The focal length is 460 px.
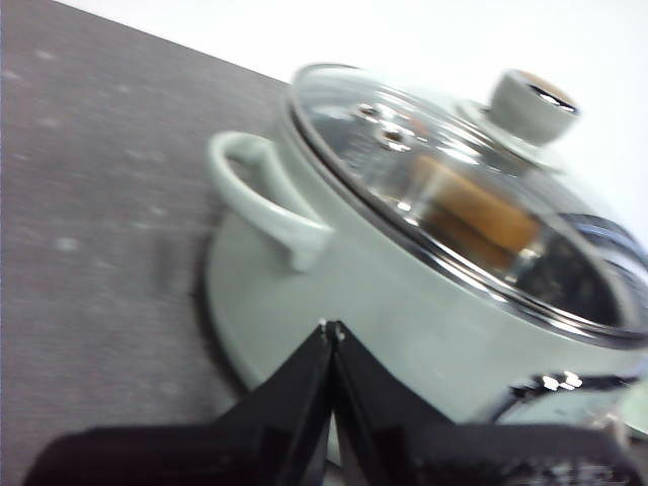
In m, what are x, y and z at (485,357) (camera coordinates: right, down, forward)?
(0.060, 0.044, 0.179)

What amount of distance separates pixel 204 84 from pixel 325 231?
0.486 meters

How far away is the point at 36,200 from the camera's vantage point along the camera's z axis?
299 mm

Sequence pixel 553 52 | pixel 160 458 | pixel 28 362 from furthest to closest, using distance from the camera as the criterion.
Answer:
pixel 553 52, pixel 28 362, pixel 160 458

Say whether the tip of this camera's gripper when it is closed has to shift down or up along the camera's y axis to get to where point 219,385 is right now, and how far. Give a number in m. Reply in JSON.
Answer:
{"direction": "down", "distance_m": 0.050}

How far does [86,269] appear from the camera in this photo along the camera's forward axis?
0.273m

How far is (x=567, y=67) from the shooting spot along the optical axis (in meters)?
0.794

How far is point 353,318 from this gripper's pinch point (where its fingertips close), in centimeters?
5.8

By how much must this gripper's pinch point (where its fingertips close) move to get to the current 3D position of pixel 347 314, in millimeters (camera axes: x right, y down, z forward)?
(7, 3, 58)

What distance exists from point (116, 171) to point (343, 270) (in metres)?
0.257

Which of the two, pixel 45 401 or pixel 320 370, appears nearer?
pixel 320 370

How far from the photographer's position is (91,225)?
0.996 feet

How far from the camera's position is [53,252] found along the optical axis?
272mm

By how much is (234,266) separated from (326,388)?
0.138m

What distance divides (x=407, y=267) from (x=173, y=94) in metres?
0.451

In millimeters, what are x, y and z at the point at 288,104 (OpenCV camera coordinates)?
(-21, -69, 227)

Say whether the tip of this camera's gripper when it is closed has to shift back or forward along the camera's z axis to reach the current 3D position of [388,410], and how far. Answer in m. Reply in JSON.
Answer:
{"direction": "back", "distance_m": 0.050}

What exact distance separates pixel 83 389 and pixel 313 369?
0.168 metres

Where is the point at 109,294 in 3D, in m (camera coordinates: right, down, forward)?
(-0.128, 0.029, 0.267)

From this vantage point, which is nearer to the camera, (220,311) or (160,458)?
(160,458)

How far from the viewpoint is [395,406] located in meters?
0.084

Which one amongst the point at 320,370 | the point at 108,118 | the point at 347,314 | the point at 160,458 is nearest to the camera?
the point at 160,458

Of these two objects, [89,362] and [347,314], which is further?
[89,362]

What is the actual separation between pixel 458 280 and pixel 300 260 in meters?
0.064

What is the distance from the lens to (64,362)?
223mm

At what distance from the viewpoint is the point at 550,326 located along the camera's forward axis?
0.175 m

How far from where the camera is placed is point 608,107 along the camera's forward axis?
0.799 metres
